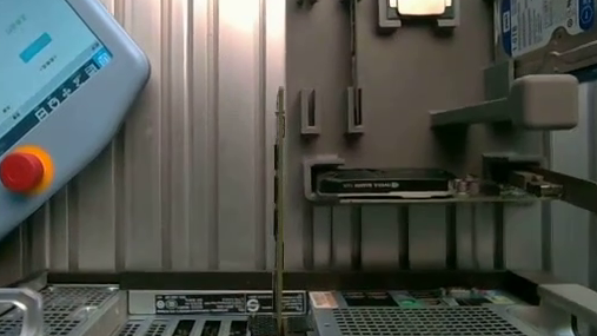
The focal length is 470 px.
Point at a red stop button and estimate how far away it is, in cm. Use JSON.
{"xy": [20, 170], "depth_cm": 33.4}
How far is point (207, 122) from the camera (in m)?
0.389
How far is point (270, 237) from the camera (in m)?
0.384
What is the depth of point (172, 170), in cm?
38.9
